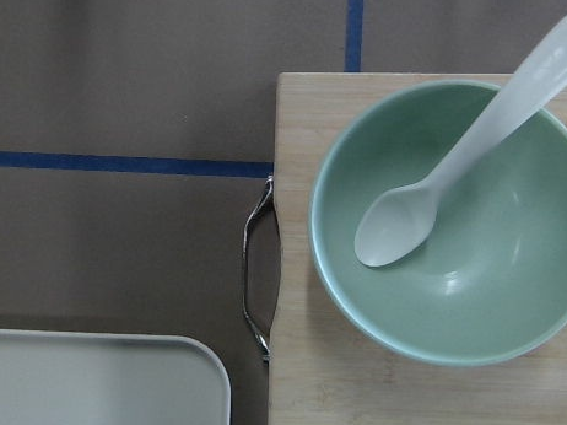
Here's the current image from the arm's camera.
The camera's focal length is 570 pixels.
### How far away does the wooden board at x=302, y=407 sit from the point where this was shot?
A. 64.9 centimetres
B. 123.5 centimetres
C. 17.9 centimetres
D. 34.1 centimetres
D

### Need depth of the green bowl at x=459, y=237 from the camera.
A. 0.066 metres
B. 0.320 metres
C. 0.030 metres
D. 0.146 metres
B

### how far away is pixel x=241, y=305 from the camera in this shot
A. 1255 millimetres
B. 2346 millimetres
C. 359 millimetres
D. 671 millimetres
C

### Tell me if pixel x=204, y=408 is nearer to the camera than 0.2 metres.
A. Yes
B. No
B

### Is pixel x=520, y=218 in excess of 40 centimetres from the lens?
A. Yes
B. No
B

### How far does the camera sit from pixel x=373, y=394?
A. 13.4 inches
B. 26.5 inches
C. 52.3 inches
A

